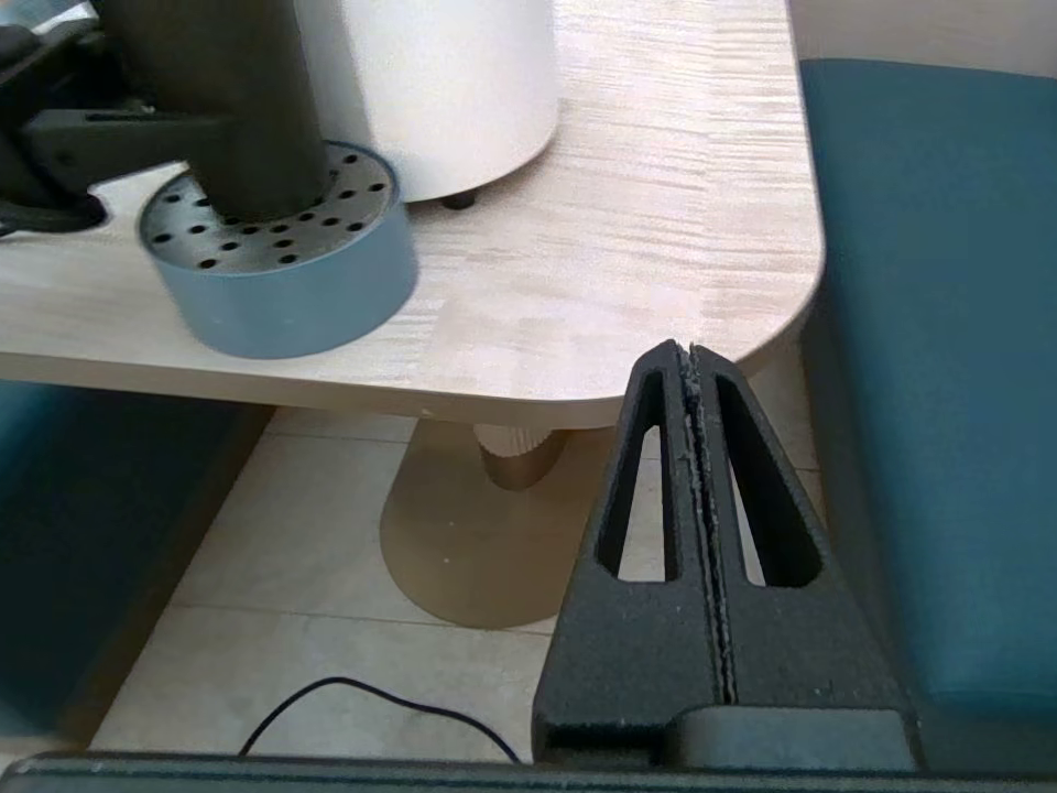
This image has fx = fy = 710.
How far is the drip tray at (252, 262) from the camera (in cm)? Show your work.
Actual size ≈ 11.3 cm
Opposite edges: (163, 282), (410, 228)
Apparent size = √((410 - 163)² + (282 - 228)²) = 253 px
Distance = focal length × actual size / apparent size = 710 × 11.3 / 253 = 31.7 cm
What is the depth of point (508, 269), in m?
0.389
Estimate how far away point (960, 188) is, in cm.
97.2
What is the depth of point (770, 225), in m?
0.416
